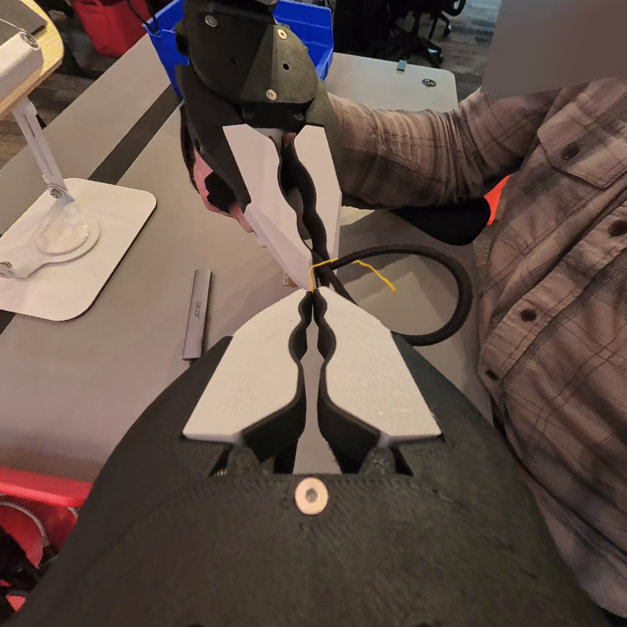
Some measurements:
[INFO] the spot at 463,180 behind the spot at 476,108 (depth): 4.8 cm
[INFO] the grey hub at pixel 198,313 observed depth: 32.2 cm
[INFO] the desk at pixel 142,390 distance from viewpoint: 28.8 cm
